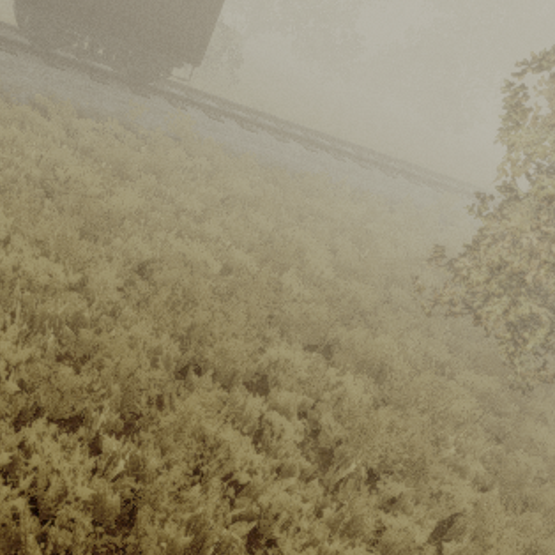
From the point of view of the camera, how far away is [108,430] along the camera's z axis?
187 inches

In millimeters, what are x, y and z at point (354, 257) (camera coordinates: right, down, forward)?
(1249, -338, 10211)

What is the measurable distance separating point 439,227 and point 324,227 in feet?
18.9

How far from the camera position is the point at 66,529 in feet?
12.1

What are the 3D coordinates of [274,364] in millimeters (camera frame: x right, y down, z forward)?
(-78, 1048, 6769)

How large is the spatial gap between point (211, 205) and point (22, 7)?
6.34 m

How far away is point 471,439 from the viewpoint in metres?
6.82

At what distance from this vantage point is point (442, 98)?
34.9 metres

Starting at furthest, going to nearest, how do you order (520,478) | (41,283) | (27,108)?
(27,108), (520,478), (41,283)

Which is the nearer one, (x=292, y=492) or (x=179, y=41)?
(x=292, y=492)

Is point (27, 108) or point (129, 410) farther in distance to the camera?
point (27, 108)

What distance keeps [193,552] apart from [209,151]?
9.61 m

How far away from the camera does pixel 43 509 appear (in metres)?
3.70

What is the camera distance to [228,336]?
6.08 m

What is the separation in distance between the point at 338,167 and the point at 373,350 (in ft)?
32.8

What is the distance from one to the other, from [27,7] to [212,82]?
34.9ft

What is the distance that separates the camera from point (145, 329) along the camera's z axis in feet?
18.2

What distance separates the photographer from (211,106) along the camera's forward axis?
578 inches

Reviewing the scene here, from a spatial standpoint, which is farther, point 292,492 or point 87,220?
point 87,220

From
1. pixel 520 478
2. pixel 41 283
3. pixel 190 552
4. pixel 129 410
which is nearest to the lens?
pixel 190 552

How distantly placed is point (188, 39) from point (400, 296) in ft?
23.9

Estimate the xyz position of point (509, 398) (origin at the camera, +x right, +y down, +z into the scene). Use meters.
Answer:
(3.28, 1.78, 8.83)

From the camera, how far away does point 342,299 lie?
8.51 metres
